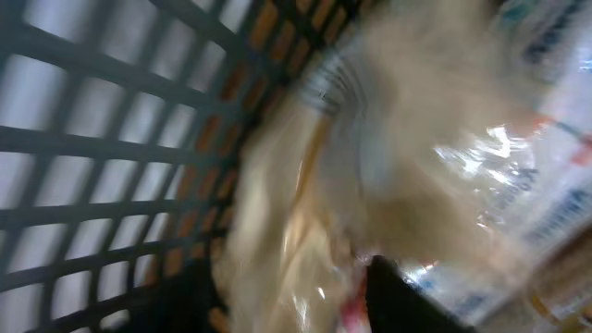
> Give the depth of pixel (214, 196) relative to the camera. Give it in mm.
229
> Give the depth of pixel (183, 145) relative to the camera. Give it in mm.
183
> Give the depth of pixel (21, 215) relative to the camera. Give it in mm.
133
> Give the depth of pixel (22, 269) relative to the camera. Give it in mm.
142
> Give the depth of pixel (74, 293) relative to the camera. Give it in mm.
165
> Give the depth of pixel (152, 205) relative to the camera. Give it in mm.
190
> Find the distance between pixel (152, 205) and pixel (183, 145). Give it in mm.
44
> Report the depth value at pixel (39, 141). Give it in mm.
125
